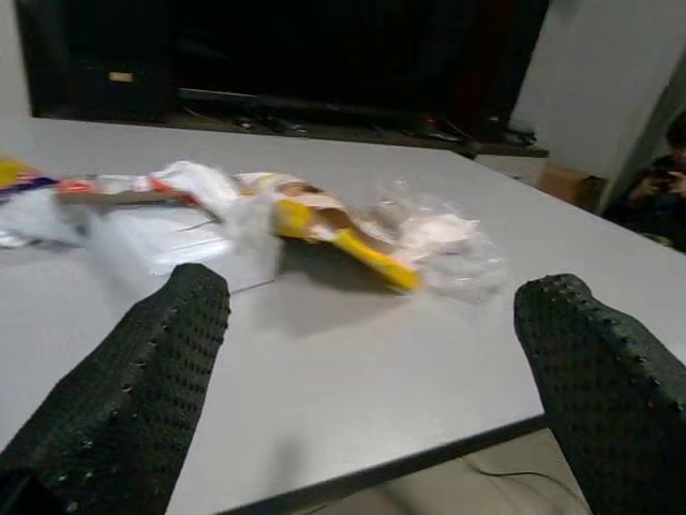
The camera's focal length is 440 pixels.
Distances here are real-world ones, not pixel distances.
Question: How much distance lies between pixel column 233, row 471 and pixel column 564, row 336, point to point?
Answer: I get 15.8 centimeters.

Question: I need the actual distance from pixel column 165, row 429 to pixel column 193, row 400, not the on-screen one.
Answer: Roughly 1.2 centimeters in a straight line.

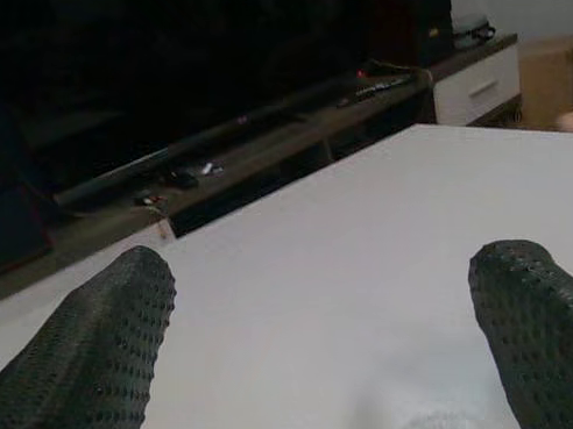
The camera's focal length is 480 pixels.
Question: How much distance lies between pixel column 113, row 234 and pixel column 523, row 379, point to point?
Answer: I get 102.9 centimeters.

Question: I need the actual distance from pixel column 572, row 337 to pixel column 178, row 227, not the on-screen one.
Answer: Roughly 109.3 centimeters in a straight line.

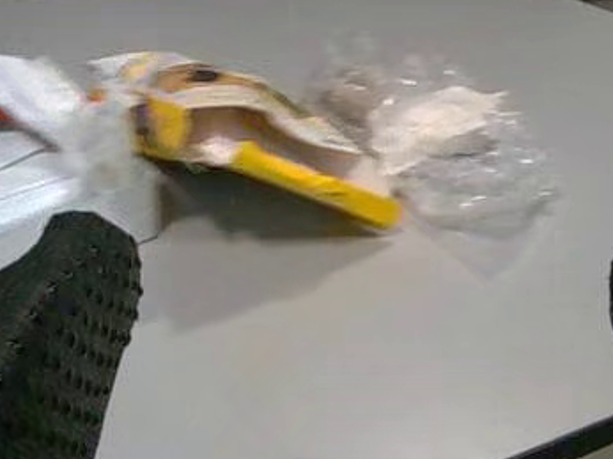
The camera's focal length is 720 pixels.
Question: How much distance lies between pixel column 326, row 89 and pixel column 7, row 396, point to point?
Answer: I get 36.8 centimeters.

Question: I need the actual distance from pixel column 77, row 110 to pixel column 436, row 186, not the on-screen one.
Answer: Roughly 17.7 centimeters in a straight line.

